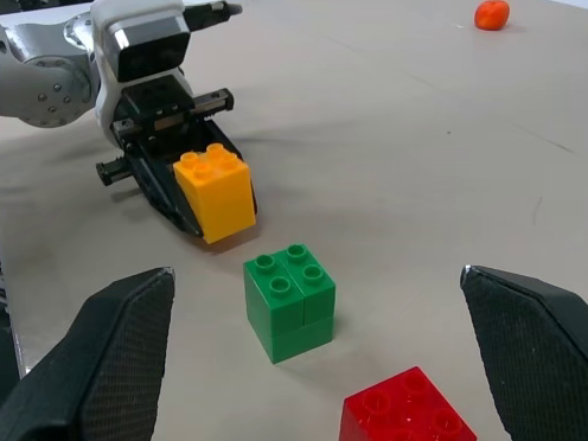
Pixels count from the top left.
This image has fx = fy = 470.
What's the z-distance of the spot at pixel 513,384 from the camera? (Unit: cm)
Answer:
Approx. 8cm
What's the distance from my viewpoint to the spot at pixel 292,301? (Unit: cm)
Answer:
Approx. 18cm
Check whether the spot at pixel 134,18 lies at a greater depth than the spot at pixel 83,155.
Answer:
No
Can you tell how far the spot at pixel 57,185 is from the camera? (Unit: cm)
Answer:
Approx. 32cm
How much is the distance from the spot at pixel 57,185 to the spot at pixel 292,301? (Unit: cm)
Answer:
Approx. 22cm
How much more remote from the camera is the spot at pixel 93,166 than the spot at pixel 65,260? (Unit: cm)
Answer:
Approx. 8cm
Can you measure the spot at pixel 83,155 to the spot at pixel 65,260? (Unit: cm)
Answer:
Approx. 12cm
